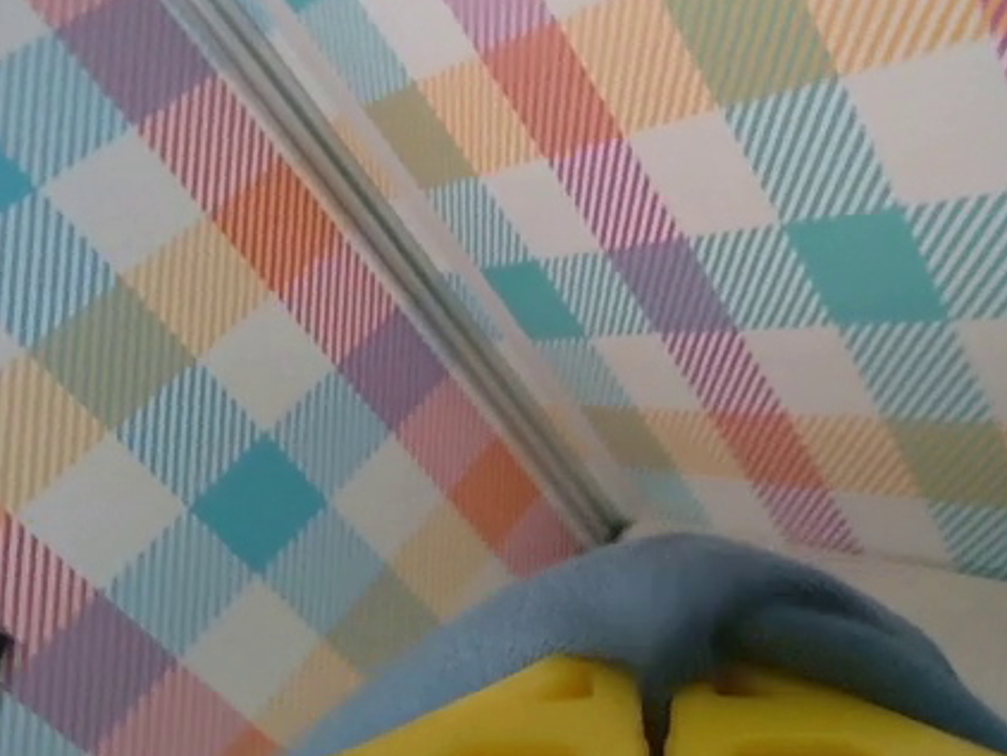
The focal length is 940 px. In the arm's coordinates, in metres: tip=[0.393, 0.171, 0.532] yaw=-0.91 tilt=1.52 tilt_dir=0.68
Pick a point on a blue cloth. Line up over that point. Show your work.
Blue cloth: at (669, 604)
Going straight down, the gripper lands at: (655, 685)
Gap right in the image ≈ 0.009 m
Gap up in the image ≈ -0.007 m, ignoring height (the point only appears above the landing spot because of the viewpoint)
Image right, in the arm's axes = (cos(yaw), sin(yaw)) = (cos(-0.91), sin(-0.91)) = (0.614, -0.790)
Image up, in the arm's axes = (-sin(yaw), cos(yaw)) = (0.790, 0.614)
Move = gap right × image right + gap up × image up = 0.009 × (0.614, -0.790) + (-0.007) × (0.790, 0.614) = (0.000, -0.011) m
Target = tip + move = (0.393, 0.171) + (0.000, -0.011) = (0.393, 0.160) m
Length of the move = √(0.000² + (-0.011)²) = 0.011 m
Lined up to begin with (within 0.02 m)? 0.011 < 0.02, so yes
